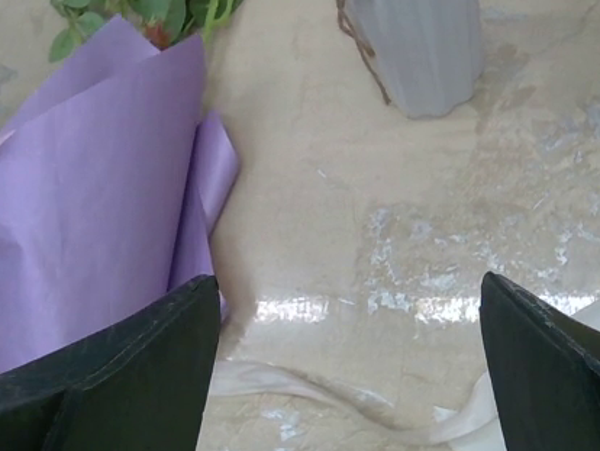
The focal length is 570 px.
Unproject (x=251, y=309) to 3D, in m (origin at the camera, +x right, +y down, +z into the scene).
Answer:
(-0.035, 0.061, 0.423)

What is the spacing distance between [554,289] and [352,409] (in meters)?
0.15

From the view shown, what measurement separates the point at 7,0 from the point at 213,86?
27.7cm

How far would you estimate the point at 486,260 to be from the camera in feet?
1.23

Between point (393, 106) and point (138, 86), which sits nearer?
point (138, 86)

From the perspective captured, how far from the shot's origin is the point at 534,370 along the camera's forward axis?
0.331 feet

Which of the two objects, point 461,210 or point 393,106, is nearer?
point 461,210

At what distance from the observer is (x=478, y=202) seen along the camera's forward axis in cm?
38.7

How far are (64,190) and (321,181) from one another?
175 mm

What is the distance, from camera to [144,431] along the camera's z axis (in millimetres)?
99

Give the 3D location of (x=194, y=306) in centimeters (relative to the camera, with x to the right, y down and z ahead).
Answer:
(-2.3, 1.8, 12.9)

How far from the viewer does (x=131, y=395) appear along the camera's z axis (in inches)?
3.68

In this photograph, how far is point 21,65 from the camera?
1.879ft

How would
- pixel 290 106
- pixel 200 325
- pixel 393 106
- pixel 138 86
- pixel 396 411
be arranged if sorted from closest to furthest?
pixel 200 325 → pixel 396 411 → pixel 138 86 → pixel 393 106 → pixel 290 106

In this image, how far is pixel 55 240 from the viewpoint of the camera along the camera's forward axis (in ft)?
1.24

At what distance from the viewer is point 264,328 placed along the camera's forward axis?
41.6 cm

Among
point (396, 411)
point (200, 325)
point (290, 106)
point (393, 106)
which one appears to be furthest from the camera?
point (290, 106)

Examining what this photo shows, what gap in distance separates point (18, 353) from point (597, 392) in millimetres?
394

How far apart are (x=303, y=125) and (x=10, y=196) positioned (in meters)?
0.21

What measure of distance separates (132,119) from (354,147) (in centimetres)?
15.8

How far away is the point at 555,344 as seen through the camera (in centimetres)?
9.1

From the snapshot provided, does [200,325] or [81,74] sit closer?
[200,325]

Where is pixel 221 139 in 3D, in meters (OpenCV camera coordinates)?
(-0.060, -0.066, 0.446)
